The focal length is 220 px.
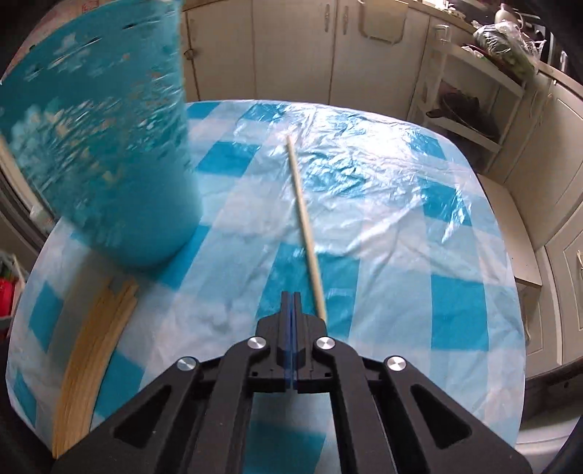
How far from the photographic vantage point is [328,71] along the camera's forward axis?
74.6 centimetres

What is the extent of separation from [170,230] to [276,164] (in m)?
0.114

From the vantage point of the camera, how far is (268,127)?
0.239 metres

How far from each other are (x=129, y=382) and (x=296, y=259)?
139 mm

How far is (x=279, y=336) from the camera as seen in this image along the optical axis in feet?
0.278

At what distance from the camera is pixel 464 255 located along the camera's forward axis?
14.5 centimetres

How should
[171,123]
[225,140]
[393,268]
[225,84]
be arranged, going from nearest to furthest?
1. [171,123]
2. [393,268]
3. [225,140]
4. [225,84]

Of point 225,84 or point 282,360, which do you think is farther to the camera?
point 225,84

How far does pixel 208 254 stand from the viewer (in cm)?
14.5

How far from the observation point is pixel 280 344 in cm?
8.0

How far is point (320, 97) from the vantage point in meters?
0.869

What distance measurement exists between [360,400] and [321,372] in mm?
21

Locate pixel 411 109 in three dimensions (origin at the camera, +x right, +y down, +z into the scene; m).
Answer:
(0.524, -0.595, 0.752)

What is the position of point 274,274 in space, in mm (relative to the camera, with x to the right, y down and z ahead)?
(-11, 18, 139)

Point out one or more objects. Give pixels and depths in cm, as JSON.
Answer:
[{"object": "tablecloth", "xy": [400, 219], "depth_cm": 16.5}]

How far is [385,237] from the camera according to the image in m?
0.155

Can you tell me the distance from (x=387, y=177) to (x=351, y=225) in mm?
76

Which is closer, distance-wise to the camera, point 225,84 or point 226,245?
point 226,245
